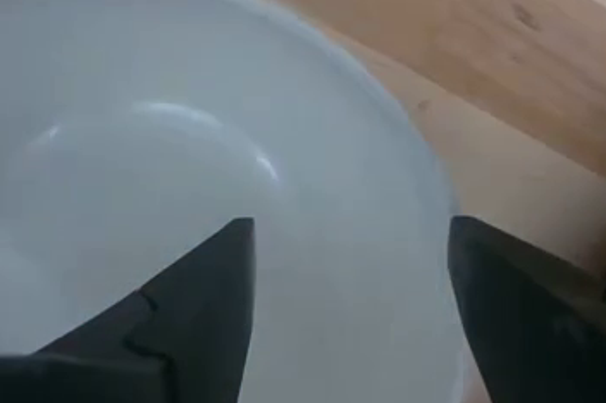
how much to move the arm left or right and up or down so it lines up with the white bowl near (x=74, y=109)
left 80 mm; up 4 mm
By how much should the gripper move forward to bring its tips level with the white bowl near (x=74, y=109)?
71 mm
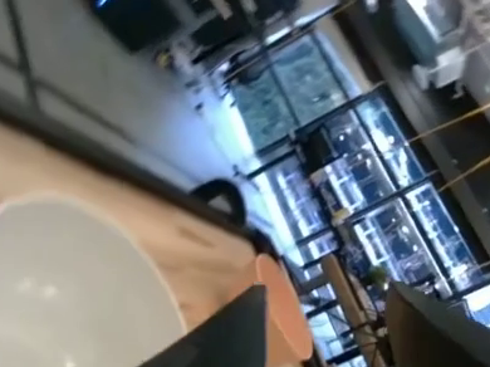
how much to move the arm left or right and up or down so it lines up with the white bowl near (x=45, y=307)
left 170 mm; down 83 mm
By how much should the gripper move forward to bring its tips level with the white bowl near (x=45, y=307)?
135 mm
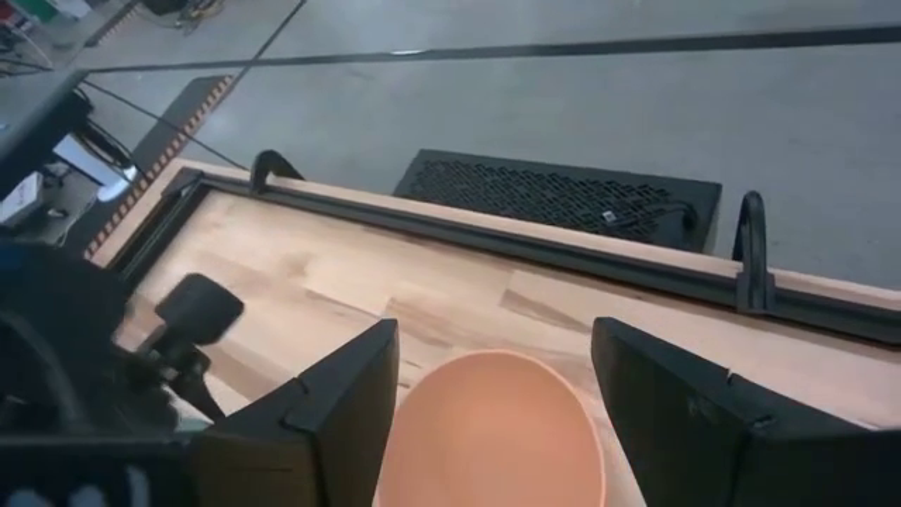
By how much should the gripper move forward to bring its tips level with the orange bowl near (x=493, y=438)?
183 mm
